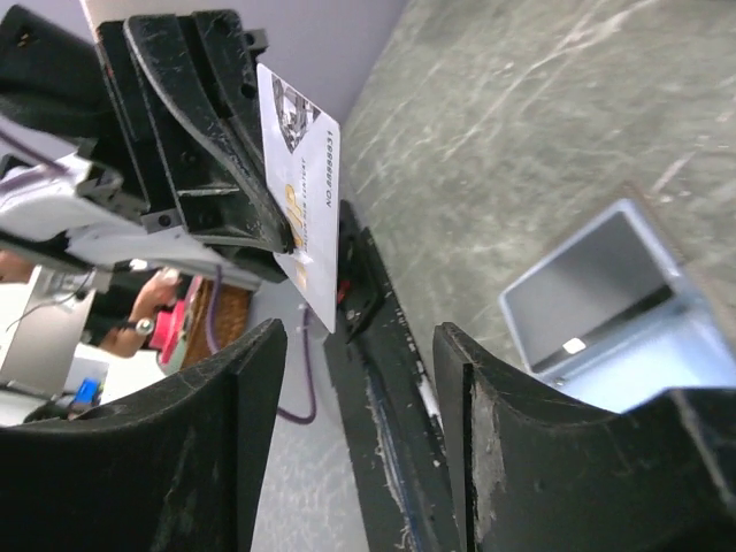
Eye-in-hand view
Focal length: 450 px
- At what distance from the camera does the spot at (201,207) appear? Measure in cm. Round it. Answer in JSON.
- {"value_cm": 22}
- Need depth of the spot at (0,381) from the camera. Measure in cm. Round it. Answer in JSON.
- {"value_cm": 79}
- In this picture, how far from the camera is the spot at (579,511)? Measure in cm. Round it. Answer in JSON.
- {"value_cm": 5}
